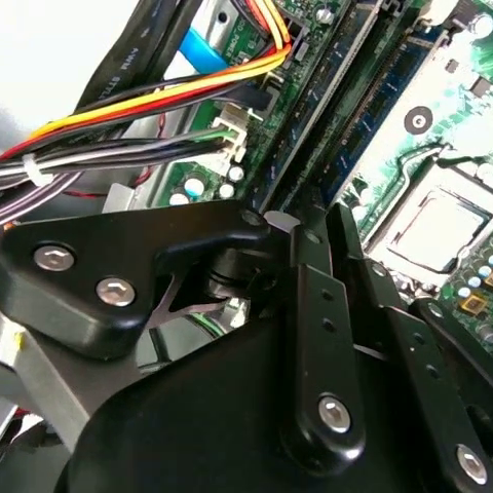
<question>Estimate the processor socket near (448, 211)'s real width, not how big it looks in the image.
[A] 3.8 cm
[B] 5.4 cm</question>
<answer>B</answer>
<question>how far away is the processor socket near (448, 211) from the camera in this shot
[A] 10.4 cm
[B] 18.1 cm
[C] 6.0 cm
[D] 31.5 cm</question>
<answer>B</answer>
